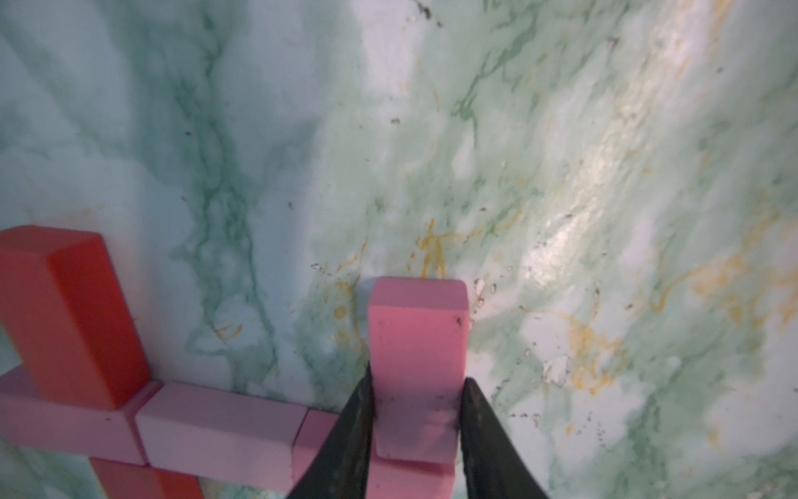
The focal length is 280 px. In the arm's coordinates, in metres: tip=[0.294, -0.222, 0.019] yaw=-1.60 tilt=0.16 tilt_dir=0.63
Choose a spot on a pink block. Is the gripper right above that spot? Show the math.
Pink block: at (417, 342)
Going straight down, the gripper lands at: (412, 392)
Offset right in the picture ≈ 0.002 m
Offset up in the picture ≈ 0.026 m
Picture right, in the arm's axes = (cos(yaw), sin(yaw)) = (cos(-1.60), sin(-1.60)) = (-0.029, -1.000)
Picture up, in the arm's axes = (-sin(yaw), cos(yaw)) = (1.000, -0.029)
Move = offset right · picture right + offset up · picture up = 0.002 · (-0.029, -1.000) + 0.026 · (1.000, -0.029) = (0.026, -0.003) m
Goal = tip + move = (0.294, -0.222) + (0.026, -0.003) = (0.320, -0.225) m
Length of the move = √(0.026² + (-0.003)²) = 0.026 m
Lined up (within 0.02 m)? 0.026 ≥ 0.02, so no
